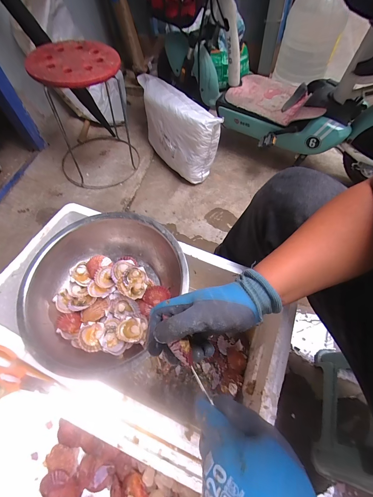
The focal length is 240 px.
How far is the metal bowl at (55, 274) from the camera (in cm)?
58.8
